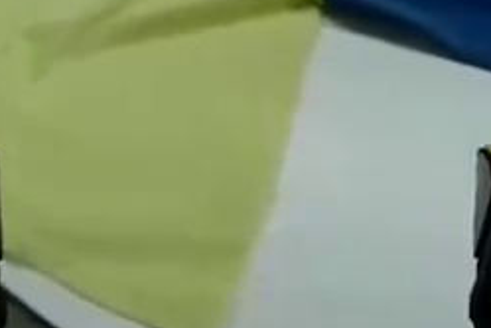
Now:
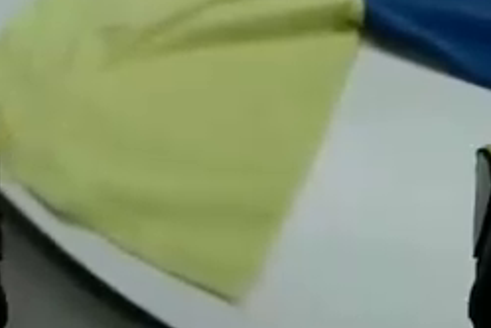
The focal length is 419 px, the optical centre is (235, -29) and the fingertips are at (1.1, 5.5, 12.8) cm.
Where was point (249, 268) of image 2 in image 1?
[220, 307]
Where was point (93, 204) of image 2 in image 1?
[38, 240]
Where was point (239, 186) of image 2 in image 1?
[196, 210]
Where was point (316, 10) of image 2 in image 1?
out of view
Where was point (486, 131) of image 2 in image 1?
[470, 114]
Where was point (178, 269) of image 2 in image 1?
[140, 315]
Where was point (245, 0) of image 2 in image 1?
out of view
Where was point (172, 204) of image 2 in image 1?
[122, 237]
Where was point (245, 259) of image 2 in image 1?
[214, 297]
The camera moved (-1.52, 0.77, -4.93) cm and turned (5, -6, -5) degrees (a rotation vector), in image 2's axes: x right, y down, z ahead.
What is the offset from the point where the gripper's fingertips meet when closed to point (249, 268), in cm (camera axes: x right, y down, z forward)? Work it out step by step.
Same point in image 1: (220, 307)
Lens distortion: too large to triangulate
Depth ~ 19.1 cm
Right of the camera ~ 0.8 cm
Down from the camera ~ 16.6 cm
From the fingertips = (right, down, depth) - fingertips = (0.8, 16.6, 19.1) - (1.1, 5.5, 12.8) = (-0.3, 11.1, 6.3) cm
Would the fingertips close on that exact spot? no
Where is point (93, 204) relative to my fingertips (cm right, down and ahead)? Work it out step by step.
Same point in image 1: (38, 240)
Lens distortion: too large to triangulate
Depth ~ 23.8 cm
Right of the camera ~ -9.5 cm
Down from the camera ~ 15.6 cm
From the fingertips = (right, down, depth) - fingertips = (-9.5, 15.6, 23.8) - (1.1, 5.5, 12.8) = (-10.6, 10.1, 11.0) cm
Would the fingertips close on that exact spot? no
